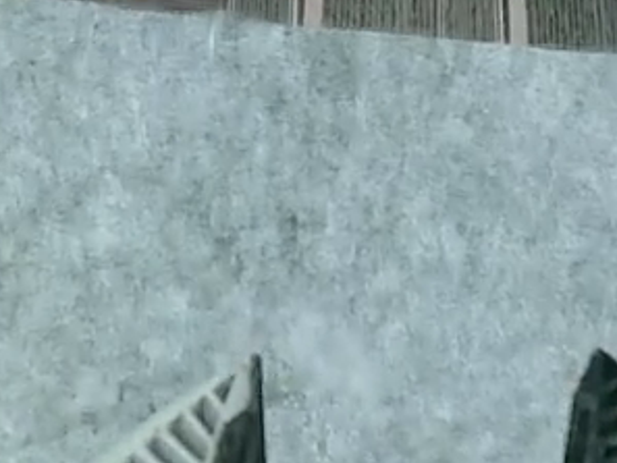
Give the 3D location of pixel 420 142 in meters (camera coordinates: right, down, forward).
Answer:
(0.026, -0.020, 0.214)

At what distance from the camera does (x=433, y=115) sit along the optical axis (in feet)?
0.709

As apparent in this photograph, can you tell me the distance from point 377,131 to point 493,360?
0.057 m

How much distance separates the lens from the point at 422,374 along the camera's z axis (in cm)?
20.3

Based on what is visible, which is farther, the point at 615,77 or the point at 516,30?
the point at 516,30

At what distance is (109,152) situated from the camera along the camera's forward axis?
20.6cm

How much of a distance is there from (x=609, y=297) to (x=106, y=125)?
0.118 metres

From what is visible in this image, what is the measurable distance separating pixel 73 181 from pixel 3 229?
1.7cm

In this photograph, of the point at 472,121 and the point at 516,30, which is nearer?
the point at 472,121

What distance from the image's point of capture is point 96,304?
198mm

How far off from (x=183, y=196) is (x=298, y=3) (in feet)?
2.664

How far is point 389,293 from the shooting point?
206 millimetres

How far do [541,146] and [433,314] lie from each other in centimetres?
4.8

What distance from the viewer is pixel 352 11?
0.989m

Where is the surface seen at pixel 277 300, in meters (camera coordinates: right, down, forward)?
(-0.007, 0.015, 0.203)

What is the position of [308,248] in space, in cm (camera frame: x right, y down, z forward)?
(0.0, 0.4, 20.6)

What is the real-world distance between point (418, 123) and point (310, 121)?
0.025 m

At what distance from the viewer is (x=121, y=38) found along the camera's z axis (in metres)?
0.212

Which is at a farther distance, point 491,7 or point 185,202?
point 491,7

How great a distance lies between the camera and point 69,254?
0.656ft

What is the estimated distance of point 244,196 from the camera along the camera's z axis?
20.7 centimetres
